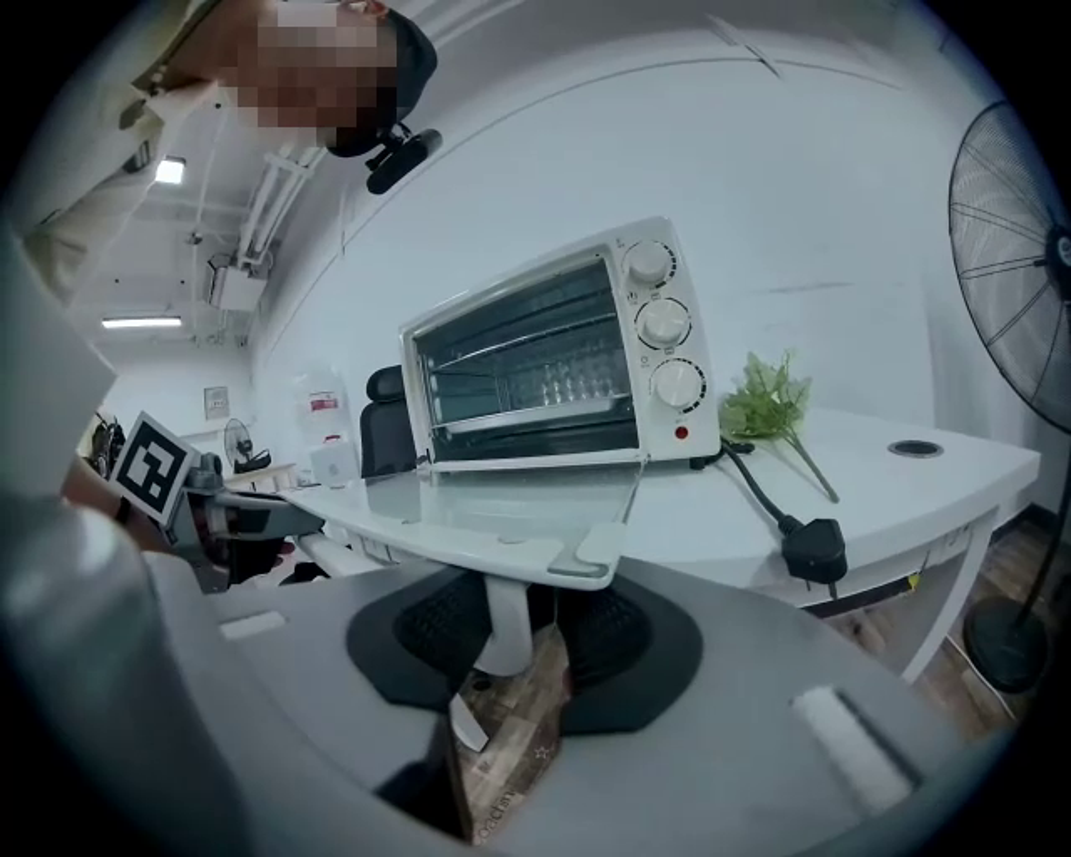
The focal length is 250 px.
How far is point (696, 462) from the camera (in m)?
0.243
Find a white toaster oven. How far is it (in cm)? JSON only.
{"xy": [553, 360], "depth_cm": 52.9}
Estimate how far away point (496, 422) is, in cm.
33.7
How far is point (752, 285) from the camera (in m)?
0.487
